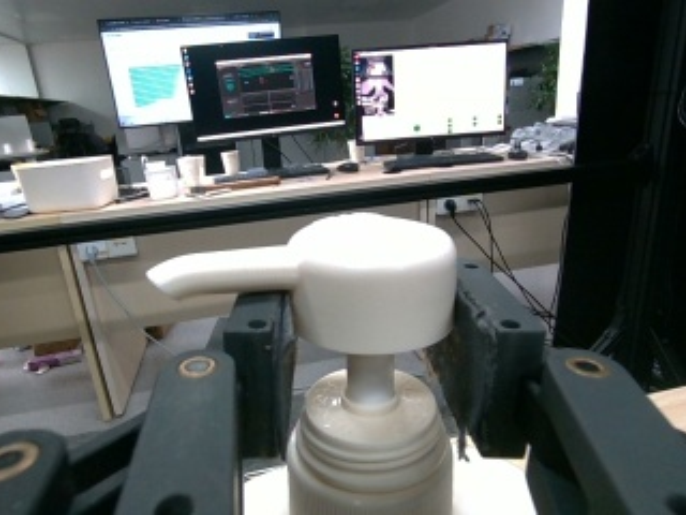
### nearer the camera? the point at (425, 80) or the point at (582, 106)
It looks like the point at (582, 106) is nearer.

### what depth is the point at (588, 267) at
Roughly 1.42 metres from the viewpoint.

### Depth reading at the point at (260, 74)?
Approximately 1.77 metres.

### What distance separates the point at (260, 74) from the point at (425, 80)?
Straight line: 0.64 metres.

### Please report the distance between the lens and the point at (530, 271).
Approximately 1.84 metres.

### I want to know how far the point at (588, 267) is from the point at (155, 166).
approx 1.45 metres

### how far is it the point at (582, 106) to the point at (530, 271)
It comes to 0.75 metres.

